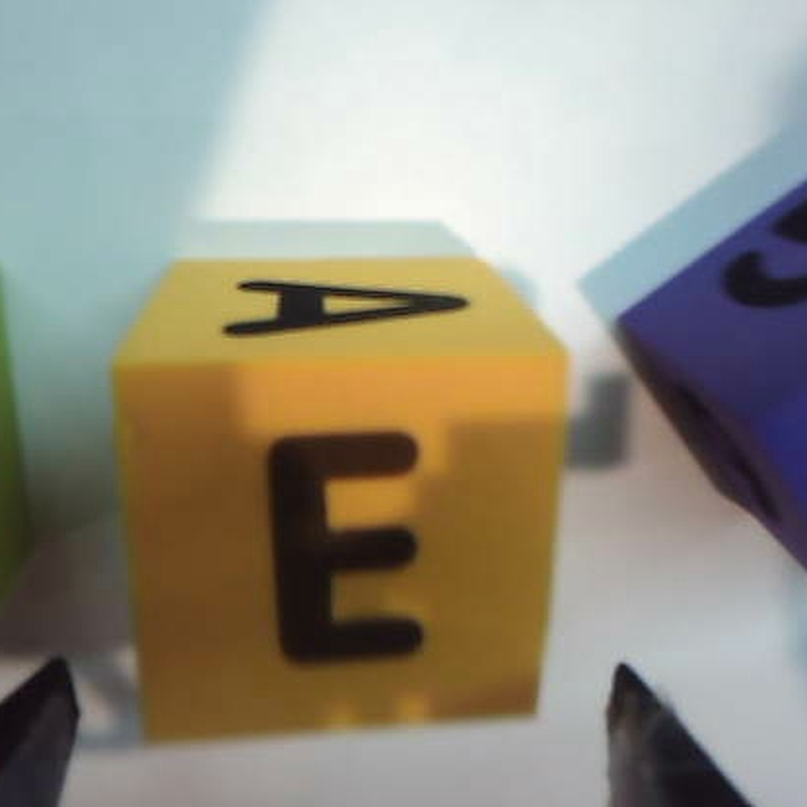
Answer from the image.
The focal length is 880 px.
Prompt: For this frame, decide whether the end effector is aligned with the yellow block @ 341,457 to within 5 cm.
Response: Yes

